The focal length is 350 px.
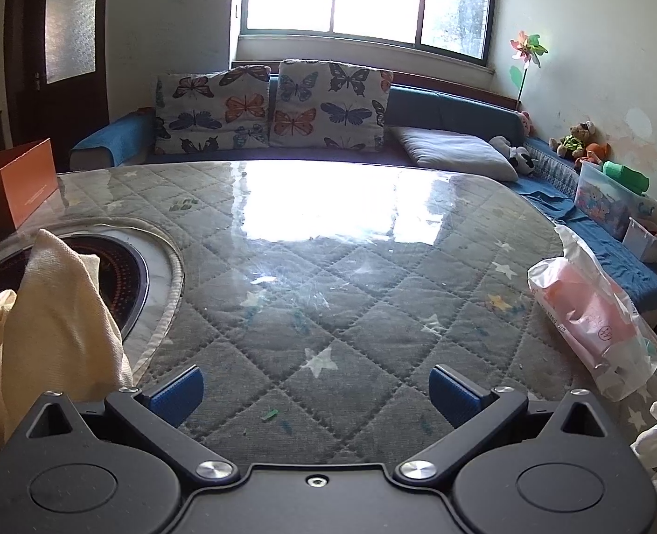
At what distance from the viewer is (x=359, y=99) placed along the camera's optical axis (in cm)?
166.3

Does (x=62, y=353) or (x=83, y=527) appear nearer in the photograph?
(x=83, y=527)

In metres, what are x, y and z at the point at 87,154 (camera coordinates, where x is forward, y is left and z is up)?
(1.076, 0.934, 0.452)

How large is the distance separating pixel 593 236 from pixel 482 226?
1.274 meters

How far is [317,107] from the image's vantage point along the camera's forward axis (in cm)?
163.9

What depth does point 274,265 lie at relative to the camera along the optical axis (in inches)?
10.96

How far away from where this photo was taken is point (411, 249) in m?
0.321

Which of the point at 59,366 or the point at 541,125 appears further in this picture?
the point at 541,125

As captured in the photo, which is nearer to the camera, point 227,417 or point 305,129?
point 227,417

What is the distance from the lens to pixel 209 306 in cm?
22.9

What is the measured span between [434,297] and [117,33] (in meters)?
2.240

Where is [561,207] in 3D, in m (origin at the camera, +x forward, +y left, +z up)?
(1.420, -1.141, 0.303)

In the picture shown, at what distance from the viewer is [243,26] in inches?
83.64

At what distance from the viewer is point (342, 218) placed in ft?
1.183

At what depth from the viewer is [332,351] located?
0.680ft

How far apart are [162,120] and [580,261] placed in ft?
6.000

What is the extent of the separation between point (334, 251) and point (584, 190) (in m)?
1.792
